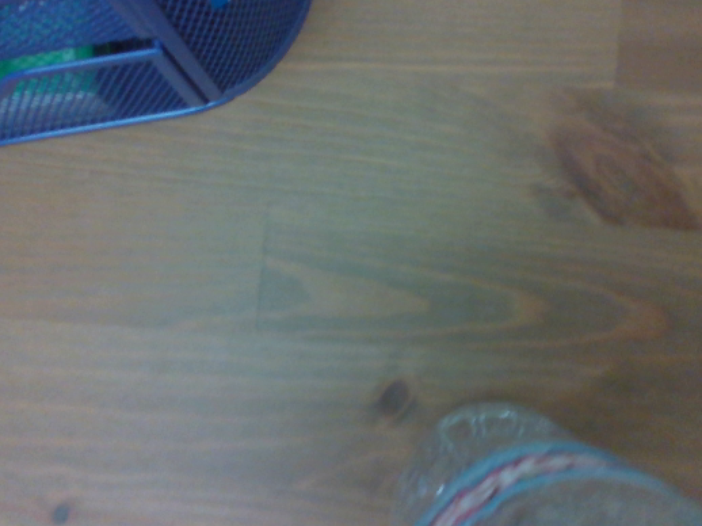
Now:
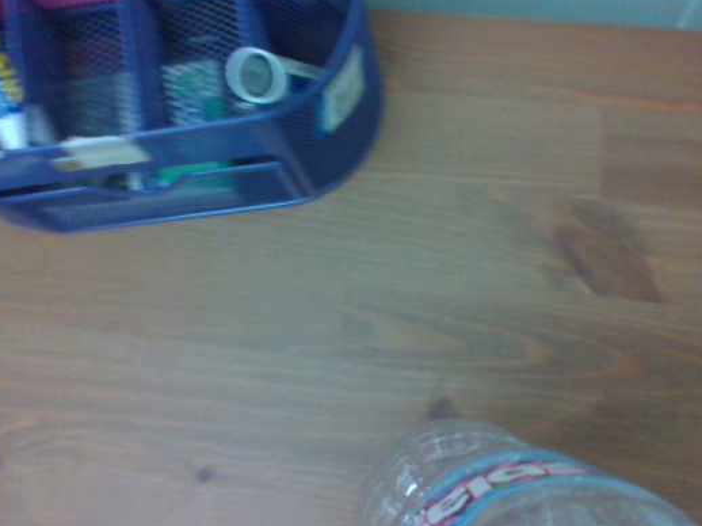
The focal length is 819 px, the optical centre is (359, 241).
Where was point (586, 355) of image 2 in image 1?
[597, 308]
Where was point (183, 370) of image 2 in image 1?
[48, 357]
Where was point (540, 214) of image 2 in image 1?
[530, 118]
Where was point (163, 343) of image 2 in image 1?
[16, 321]
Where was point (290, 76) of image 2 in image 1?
out of view
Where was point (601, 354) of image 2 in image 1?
[617, 305]
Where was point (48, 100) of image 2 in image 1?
out of view
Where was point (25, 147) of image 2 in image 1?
out of view
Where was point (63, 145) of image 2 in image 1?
out of view
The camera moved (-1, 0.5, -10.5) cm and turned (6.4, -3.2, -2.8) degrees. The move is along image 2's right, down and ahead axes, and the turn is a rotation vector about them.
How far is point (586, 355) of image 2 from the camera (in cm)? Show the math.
Same point in image 1: (597, 308)
Lens distortion: small
Without the rotation = (597, 308) rotated by (-6.4, 3.2, 2.8) degrees = (646, 417)
Disparity in y = 417 - 355 = 62 px
Pixels from centre = 417 - 241 = 176 px
Depth = (focal length × move down - pixels from centre × move ahead) / disparity = (819 × 0.5 - 176 × (-10.5)) / 62 = (409.5 - (-1848)) / 62 = 2257.5 / 62 = 36.4 cm
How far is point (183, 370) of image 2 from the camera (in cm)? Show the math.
Same point in image 1: (48, 357)
Lens distortion: small
Without the rotation = (48, 357) rotated by (-6.4, 3.2, 2.8) degrees = (86, 435)
Disparity in x = 86 - 183 = -97 px
Pixels from centre = 86 - 359 = -273 px
Depth = (focal length × move right - pixels from centre × move ahead) / disparity = (819 × (-1) - (-273) × (-10.5)) / (-97) = (-819 - 2866.5) / (-97) = -3685.5 / (-97) = 38.0 cm
